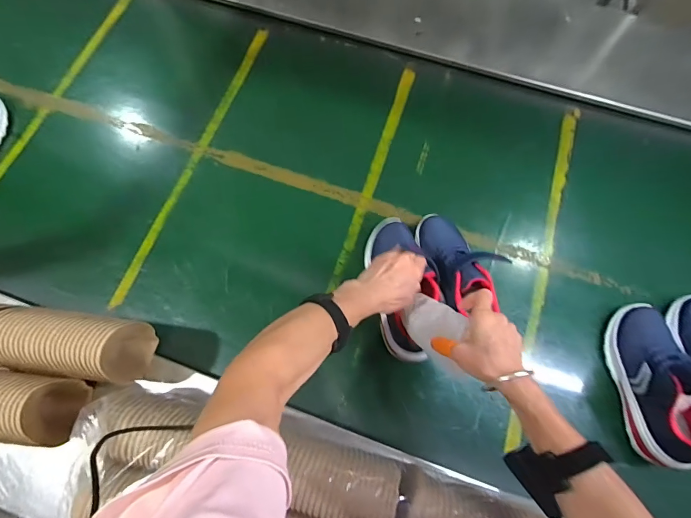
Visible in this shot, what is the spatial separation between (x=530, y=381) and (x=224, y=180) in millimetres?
595

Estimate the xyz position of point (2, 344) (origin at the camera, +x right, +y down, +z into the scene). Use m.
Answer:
(-0.424, 0.105, 0.451)

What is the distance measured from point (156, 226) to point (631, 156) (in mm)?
1001

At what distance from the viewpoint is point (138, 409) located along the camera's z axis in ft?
1.510

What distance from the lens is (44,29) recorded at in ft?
2.858

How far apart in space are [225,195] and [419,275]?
402mm

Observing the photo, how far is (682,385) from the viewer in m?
0.569

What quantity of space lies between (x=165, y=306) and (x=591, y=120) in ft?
3.238

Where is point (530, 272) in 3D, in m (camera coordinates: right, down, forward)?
(0.328, 0.025, 0.716)

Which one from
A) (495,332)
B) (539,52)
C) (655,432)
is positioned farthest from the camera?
(539,52)

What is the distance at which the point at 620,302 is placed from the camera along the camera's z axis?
0.691m

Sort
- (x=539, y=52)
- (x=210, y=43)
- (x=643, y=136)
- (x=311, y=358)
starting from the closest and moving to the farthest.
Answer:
1. (x=311, y=358)
2. (x=643, y=136)
3. (x=210, y=43)
4. (x=539, y=52)

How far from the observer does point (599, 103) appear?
2.815ft

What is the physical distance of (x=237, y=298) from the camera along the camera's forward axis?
67.1 cm

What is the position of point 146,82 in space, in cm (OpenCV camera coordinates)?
(-52.2, -45.9, 97.8)

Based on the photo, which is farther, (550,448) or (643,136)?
(643,136)

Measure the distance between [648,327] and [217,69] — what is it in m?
1.063

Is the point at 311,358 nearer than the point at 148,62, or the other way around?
the point at 311,358

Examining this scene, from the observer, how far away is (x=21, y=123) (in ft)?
2.469

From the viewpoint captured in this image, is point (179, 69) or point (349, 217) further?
point (179, 69)

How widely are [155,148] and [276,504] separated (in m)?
0.709

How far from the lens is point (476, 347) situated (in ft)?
1.519

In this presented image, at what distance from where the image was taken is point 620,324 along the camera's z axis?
0.664 meters
